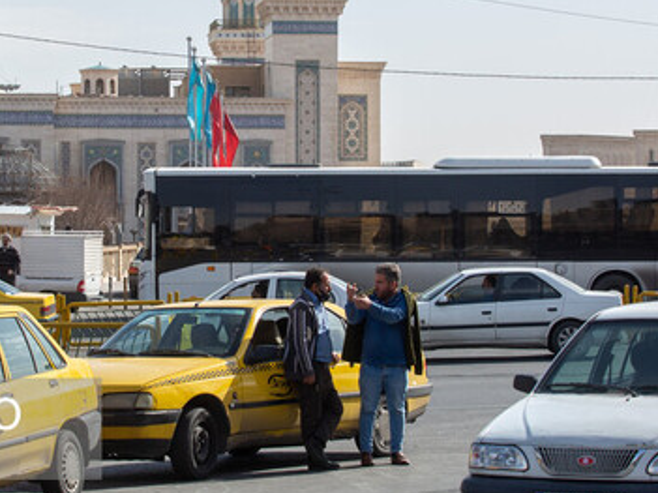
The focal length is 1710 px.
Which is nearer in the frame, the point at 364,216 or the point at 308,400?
the point at 308,400

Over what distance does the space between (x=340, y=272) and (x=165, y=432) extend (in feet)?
62.1

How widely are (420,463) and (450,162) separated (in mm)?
17802

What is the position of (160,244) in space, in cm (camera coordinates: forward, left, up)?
(3069, 304, 3)

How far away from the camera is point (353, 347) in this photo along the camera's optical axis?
1254 centimetres

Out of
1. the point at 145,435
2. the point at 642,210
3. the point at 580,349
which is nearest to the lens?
the point at 580,349

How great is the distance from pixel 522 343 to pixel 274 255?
7.97 metres

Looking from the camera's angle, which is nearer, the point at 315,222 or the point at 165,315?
the point at 165,315

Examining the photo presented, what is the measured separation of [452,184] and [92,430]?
775 inches

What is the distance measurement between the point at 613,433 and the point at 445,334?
15.2 metres

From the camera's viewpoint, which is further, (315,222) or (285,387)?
(315,222)

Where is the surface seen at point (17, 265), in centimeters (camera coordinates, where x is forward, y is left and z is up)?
(3412, 624, -38)

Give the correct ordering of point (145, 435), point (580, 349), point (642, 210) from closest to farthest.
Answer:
point (580, 349), point (145, 435), point (642, 210)

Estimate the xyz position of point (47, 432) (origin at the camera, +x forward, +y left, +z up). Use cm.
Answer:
(1050, 173, -114)

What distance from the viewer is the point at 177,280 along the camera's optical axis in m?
30.6

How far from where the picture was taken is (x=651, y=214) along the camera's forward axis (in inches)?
1196

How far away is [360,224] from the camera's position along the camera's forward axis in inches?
1201

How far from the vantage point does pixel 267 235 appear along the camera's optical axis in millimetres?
30643

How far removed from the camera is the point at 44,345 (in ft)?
36.1

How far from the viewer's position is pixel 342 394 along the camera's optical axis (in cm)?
1336

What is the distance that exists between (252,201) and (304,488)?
18996 millimetres

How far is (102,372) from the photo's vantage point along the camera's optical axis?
39.5 ft

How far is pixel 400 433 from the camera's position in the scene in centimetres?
1272
